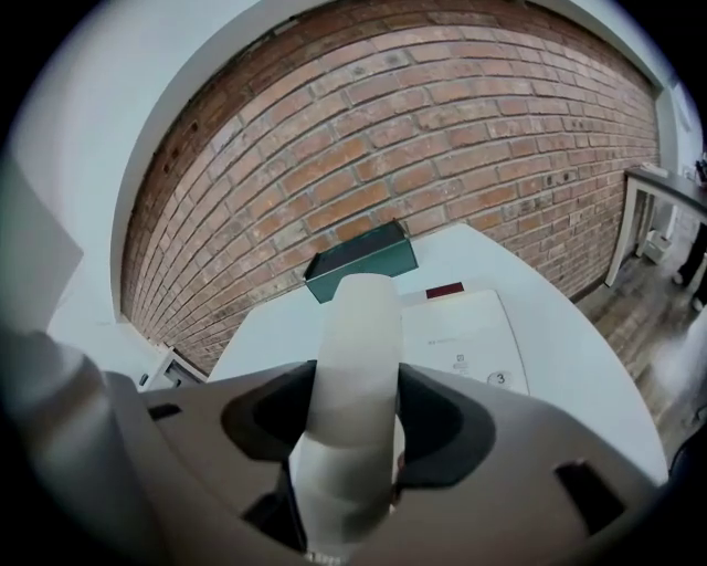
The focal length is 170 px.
How far would I have to move to get from the surface at [417, 230] to the surface at [276, 232] in a straight line?
a. 45.5 inches
b. 15.7 inches
c. 9.2 inches
d. 26.7 inches
Answer:
b
Work out how far the surface at [468, 180] is from the camera's viewpoint.
a. 13.7 inches
b. 39.4 inches
c. 23.2 inches
Answer:
a
From this vantage point, how far off is the surface at [465, 381]?
a. 1.6 inches
b. 2.4 inches
Answer:
b
What's the straight distance from the surface at [481, 160] over to the surface at [465, 381]?
a. 7.1 inches
b. 20.4 inches
c. 12.0 inches
Answer:
b
Please tell me the depth of the surface at [417, 230] as seen from the camera.
a. 56.9 inches
b. 17.1 inches
c. 31.2 inches
Answer:
b
is the camera less than 11 inches away from the surface at [276, 232]
a. No
b. Yes
Answer:
a
Give me the depth of the surface at [268, 265].
a. 11.2 inches
b. 20.2 inches
c. 6.3 inches
Answer:
b
What's the camera depth reading for the surface at [261, 213]?
a. 29.9 inches
b. 16.5 inches
c. 54.3 inches
d. 98.5 inches
Answer:
b
